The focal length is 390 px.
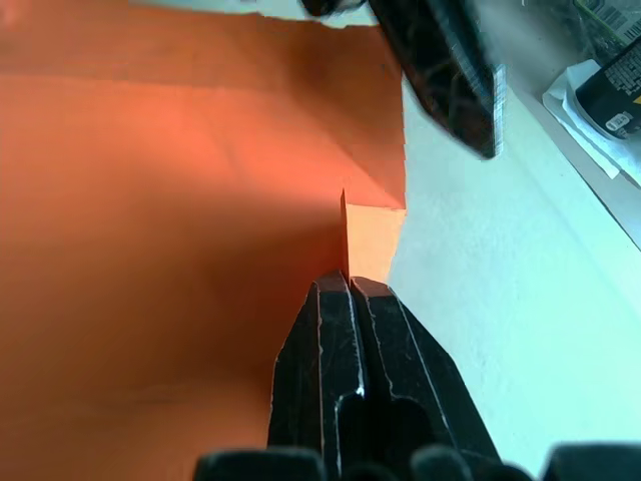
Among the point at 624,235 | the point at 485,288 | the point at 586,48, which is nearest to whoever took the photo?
the point at 485,288

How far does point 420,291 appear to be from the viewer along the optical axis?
14.7cm

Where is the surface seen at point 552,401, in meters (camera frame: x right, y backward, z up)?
(0.091, -0.152, -0.064)

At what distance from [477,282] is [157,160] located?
0.132 meters

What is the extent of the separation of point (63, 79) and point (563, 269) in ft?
0.752

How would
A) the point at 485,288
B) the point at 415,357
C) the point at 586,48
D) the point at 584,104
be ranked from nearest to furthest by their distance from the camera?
the point at 415,357, the point at 485,288, the point at 584,104, the point at 586,48

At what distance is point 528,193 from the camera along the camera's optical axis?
215 millimetres

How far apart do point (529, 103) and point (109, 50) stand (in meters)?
0.252

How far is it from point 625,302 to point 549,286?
59 mm

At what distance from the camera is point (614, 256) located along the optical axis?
0.222m

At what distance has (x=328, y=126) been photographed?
160 millimetres

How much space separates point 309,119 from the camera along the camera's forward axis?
0.518 feet

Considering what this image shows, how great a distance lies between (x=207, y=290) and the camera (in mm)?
112

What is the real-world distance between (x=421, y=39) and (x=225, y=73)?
0.257ft

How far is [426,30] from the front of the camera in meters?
0.116

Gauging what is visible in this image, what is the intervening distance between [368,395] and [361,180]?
0.339 ft

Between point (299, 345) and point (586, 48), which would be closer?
point (299, 345)

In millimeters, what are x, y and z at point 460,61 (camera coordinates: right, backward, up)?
(41, -115, 52)

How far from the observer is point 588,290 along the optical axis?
0.197 meters

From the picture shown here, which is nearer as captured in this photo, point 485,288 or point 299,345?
point 299,345

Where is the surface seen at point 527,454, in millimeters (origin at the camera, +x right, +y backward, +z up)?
(72, -135, -76)

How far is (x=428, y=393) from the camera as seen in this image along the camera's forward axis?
0.197 ft

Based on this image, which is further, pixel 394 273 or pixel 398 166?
pixel 398 166
